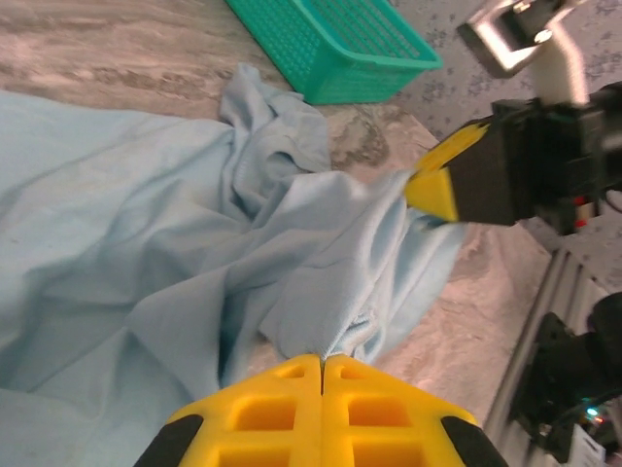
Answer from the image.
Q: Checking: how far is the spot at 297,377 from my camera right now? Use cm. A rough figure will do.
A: 8
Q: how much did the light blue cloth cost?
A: i can't tell what the cloth cost just from a photo.
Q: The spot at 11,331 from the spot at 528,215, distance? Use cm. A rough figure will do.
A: 30
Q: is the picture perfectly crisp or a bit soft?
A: it's a bit soft and slightly grainy, though the main things are still easy to make out.
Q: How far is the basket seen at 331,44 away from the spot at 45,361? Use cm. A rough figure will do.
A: 40
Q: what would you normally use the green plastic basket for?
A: it's normally used for holding or carrying small items.
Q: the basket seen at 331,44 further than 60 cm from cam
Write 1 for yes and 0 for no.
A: 0
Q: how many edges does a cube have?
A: twelve edges
